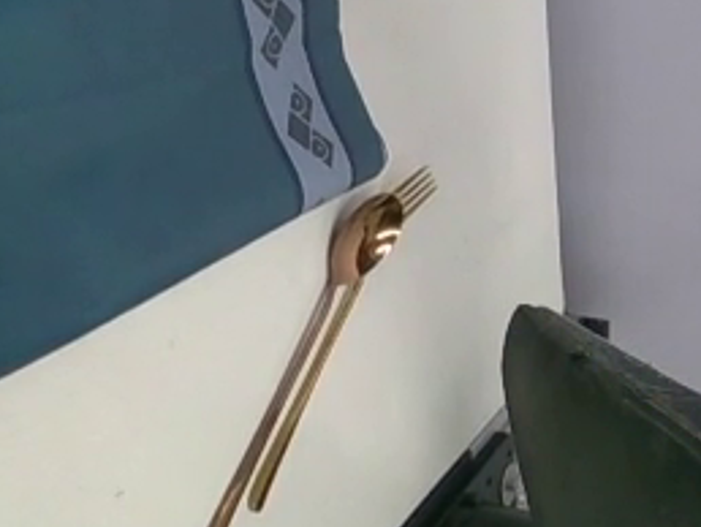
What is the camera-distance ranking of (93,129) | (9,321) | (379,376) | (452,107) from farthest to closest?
1. (452,107)
2. (379,376)
3. (93,129)
4. (9,321)

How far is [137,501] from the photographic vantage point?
16.58 inches

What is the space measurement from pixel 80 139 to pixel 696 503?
30.7cm

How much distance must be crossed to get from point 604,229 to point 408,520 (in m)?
0.35

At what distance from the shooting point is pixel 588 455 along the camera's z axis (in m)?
0.12

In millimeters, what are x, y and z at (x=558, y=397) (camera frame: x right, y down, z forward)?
(24, 16, 131)

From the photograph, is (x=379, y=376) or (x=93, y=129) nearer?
(x=93, y=129)

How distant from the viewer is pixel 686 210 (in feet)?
2.82

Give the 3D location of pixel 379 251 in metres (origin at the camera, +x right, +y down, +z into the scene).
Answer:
(0.014, -0.007, 0.562)

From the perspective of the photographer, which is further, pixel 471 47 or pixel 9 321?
pixel 471 47

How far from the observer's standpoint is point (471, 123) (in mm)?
693

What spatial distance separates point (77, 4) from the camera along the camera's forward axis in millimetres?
366

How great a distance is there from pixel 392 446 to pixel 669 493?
532mm

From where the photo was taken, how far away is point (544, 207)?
0.83 meters

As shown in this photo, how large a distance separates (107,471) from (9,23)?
173mm

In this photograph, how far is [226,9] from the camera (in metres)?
0.44

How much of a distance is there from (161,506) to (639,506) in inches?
13.96

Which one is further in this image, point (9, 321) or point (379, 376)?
point (379, 376)

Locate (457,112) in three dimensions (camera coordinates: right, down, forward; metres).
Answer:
(0.066, -0.095, 0.674)

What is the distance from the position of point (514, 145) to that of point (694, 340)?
0.817 ft

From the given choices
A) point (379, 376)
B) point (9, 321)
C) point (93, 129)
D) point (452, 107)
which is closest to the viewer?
point (9, 321)

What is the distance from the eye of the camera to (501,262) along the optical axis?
0.76 m

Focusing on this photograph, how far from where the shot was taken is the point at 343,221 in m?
0.55
